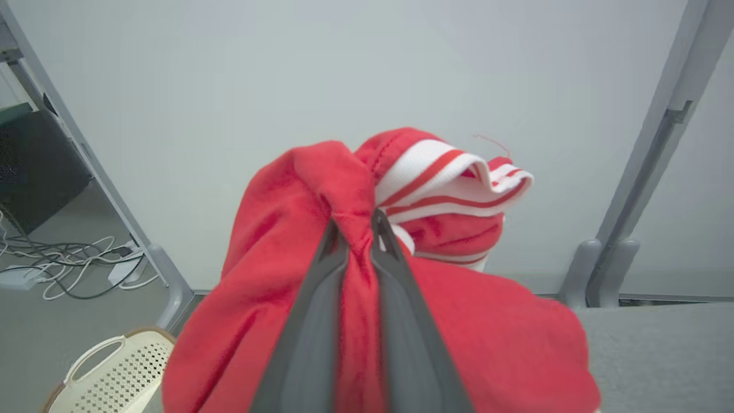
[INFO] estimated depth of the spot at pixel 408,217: 0.118 m
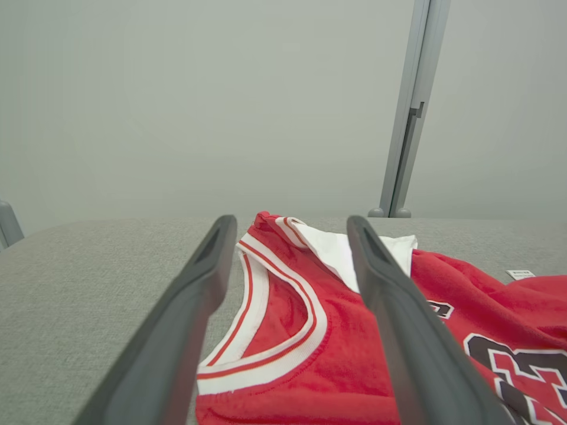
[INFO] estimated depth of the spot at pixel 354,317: 0.220 m
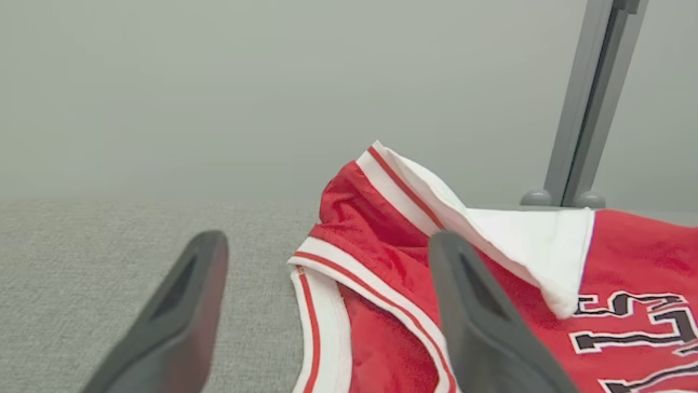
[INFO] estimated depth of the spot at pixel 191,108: 0.655 m
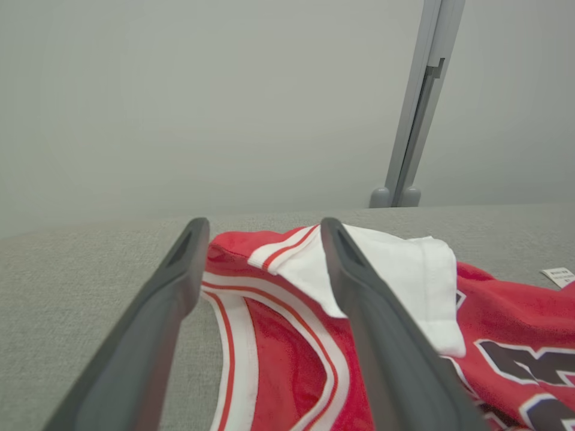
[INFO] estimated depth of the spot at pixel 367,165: 0.612 m
